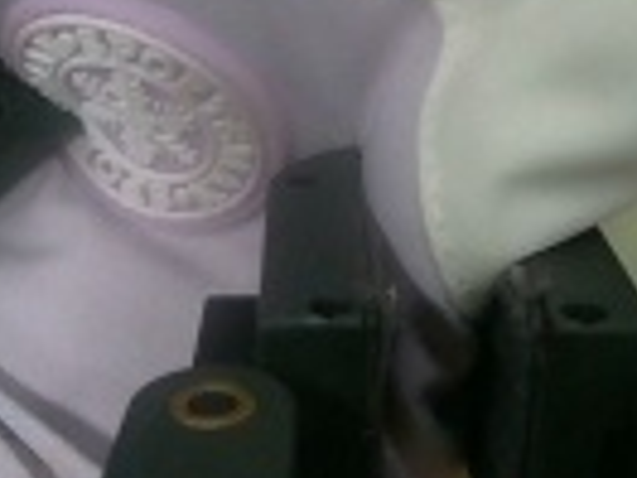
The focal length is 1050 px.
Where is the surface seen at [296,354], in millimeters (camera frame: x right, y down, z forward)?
(-2, 8, 73)

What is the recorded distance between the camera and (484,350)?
0.088 metres

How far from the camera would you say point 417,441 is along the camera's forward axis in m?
0.093

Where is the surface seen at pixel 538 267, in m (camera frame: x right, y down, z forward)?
(0.017, 0.002, 0.083)

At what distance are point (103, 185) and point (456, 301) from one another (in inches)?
1.32

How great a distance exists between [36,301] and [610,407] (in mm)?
51

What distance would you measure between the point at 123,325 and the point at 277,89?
0.026 m

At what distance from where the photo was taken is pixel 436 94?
78 millimetres

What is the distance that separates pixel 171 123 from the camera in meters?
0.090

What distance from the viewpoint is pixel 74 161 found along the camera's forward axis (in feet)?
0.312

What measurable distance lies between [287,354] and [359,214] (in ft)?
0.055

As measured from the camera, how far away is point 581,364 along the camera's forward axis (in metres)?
0.076

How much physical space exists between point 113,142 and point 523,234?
3.6 centimetres

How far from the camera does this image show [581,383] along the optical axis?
0.076 m

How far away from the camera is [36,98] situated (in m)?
0.088

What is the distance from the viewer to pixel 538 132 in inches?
3.04

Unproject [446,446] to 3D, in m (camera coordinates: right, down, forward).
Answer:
(0.011, 0.018, 0.095)
